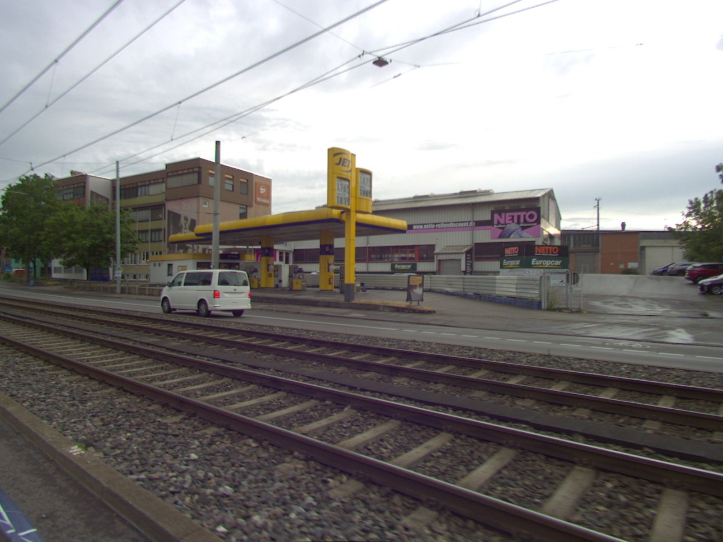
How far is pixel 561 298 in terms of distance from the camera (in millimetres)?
21499

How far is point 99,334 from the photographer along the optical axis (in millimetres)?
12527

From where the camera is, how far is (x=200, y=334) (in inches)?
517

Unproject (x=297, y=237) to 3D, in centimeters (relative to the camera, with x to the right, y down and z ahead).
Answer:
(-531, -272, 3729)

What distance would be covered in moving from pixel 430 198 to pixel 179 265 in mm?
32202

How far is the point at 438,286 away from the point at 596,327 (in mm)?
18036

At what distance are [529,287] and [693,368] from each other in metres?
14.8

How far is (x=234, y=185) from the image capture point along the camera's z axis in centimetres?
6350

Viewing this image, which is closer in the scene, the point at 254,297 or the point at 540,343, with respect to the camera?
the point at 540,343

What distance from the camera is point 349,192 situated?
24.2m

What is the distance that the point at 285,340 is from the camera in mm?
11271

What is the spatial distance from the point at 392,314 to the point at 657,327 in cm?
1053

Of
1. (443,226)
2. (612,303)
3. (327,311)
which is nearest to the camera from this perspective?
(327,311)

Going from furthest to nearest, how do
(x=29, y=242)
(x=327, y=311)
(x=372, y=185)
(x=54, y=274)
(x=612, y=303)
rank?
(x=54, y=274)
(x=29, y=242)
(x=612, y=303)
(x=372, y=185)
(x=327, y=311)

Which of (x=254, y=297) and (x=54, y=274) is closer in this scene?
(x=254, y=297)

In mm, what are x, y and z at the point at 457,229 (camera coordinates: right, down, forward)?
(10676, -4541, 50734)

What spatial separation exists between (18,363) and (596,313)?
69.1 feet

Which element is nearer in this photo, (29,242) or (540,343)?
(540,343)

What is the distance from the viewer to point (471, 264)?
4964cm

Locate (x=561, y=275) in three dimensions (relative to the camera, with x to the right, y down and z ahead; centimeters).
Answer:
(938, 19, 2147)

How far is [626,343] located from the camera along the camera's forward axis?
12.9 m

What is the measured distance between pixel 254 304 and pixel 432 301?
13.1 metres

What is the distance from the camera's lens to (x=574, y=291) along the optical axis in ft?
69.4
